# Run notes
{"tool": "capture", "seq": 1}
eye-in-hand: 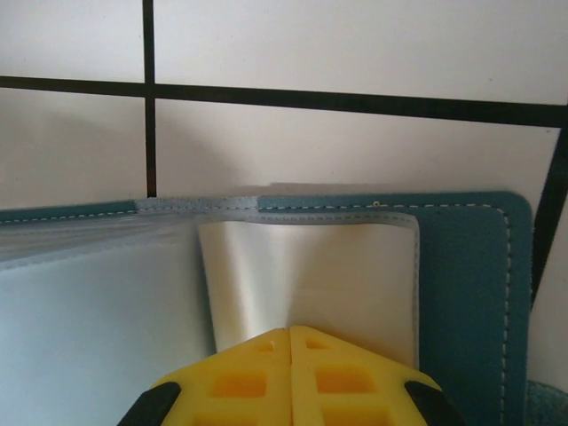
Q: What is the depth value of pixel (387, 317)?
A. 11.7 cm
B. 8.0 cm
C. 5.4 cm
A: B
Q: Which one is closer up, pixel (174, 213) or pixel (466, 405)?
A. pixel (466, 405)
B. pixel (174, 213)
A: A
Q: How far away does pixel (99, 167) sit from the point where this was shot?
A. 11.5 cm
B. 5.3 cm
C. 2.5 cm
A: A
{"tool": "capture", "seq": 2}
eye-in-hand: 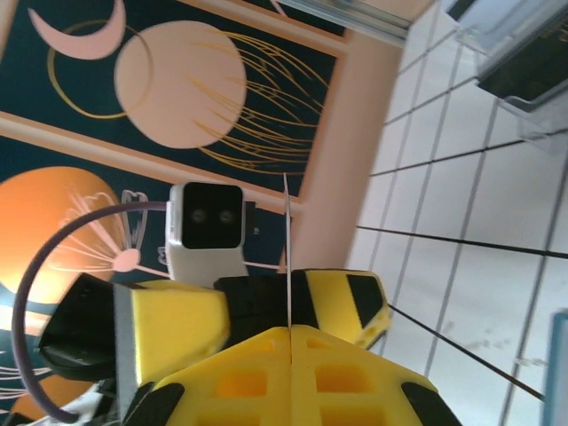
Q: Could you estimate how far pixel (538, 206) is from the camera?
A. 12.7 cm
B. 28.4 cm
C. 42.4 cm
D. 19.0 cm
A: B
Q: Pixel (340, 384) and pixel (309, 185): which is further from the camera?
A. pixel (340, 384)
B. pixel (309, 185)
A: B
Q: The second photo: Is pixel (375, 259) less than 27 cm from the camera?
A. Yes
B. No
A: B
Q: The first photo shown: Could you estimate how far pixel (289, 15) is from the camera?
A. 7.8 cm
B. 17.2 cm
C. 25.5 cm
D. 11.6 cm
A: A
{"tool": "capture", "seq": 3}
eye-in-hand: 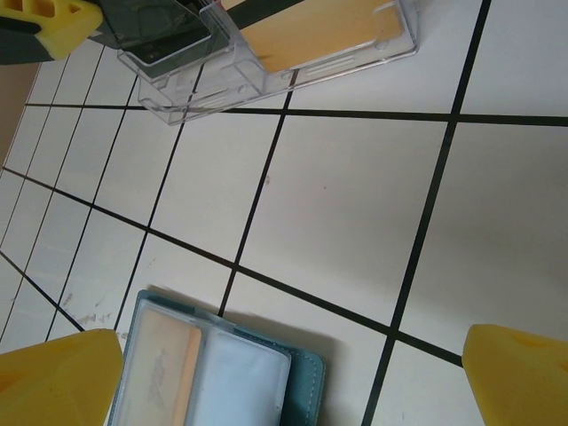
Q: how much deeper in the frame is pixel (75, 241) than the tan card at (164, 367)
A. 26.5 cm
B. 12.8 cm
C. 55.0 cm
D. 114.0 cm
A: B
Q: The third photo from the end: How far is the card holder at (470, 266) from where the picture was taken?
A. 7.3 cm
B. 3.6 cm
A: A
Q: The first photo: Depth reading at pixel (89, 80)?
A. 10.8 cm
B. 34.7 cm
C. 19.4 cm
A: A
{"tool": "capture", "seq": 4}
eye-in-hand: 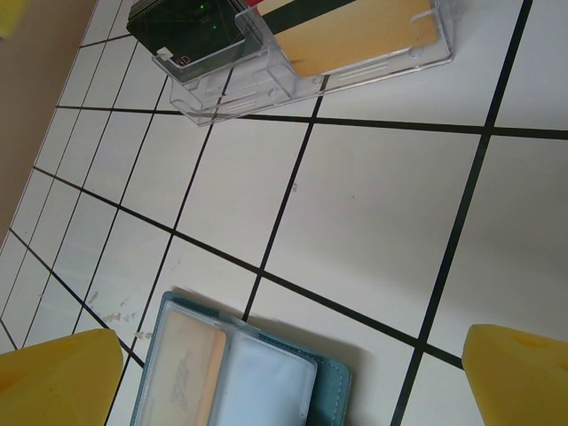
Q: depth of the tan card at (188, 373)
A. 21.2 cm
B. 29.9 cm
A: A
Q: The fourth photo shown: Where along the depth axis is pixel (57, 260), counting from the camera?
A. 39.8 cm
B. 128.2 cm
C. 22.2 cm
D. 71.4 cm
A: A
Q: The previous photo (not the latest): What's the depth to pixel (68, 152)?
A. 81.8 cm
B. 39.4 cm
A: B
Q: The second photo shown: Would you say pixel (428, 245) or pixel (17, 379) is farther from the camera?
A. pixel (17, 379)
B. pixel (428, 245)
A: A
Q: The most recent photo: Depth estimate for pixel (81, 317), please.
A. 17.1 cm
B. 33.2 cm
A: B
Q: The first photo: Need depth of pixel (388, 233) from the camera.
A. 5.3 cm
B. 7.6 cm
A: B
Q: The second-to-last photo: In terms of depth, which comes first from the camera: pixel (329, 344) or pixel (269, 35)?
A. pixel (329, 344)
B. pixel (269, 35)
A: A
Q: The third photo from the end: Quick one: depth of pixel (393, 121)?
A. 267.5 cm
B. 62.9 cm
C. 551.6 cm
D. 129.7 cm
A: B
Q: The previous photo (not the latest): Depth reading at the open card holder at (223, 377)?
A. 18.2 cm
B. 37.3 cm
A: A
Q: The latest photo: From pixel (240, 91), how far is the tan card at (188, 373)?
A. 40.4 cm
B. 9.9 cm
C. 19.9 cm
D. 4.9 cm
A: C
